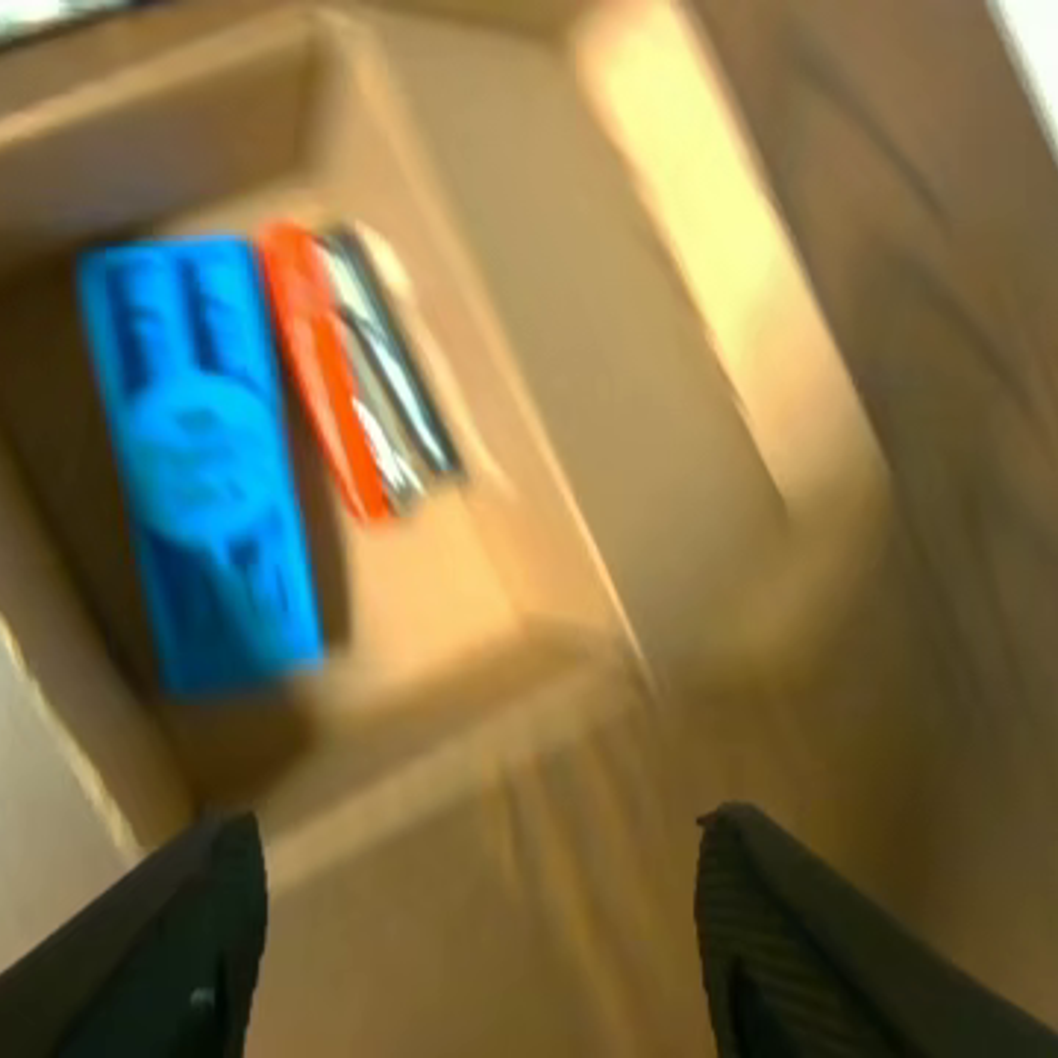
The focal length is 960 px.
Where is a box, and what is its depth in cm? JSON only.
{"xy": [401, 121], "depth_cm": 24.6}
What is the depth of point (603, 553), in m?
0.259
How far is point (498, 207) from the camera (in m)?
0.266
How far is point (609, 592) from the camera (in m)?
0.258
